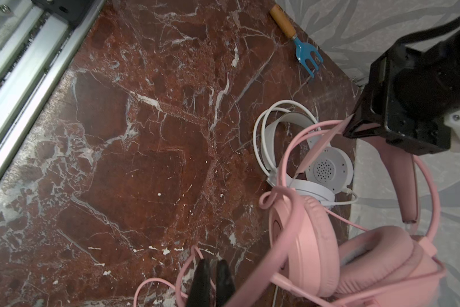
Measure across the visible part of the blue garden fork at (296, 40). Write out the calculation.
True size ~ 18.4 cm
Edges: (271, 9), (318, 68)
Size in the image = sqrt((318 - 271)**2 + (68 - 9)**2) = 75 px
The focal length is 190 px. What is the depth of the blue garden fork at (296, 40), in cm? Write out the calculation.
Distance from the camera = focal length * true size / size in the image = 190 * 18.4 / 75 = 46.6 cm
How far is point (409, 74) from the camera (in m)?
0.181
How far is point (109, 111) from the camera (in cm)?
28.5
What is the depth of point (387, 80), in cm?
20.0
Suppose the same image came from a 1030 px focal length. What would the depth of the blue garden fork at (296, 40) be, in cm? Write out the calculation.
Distance from the camera = focal length * true size / size in the image = 1030 * 18.4 / 75 = 252.7 cm
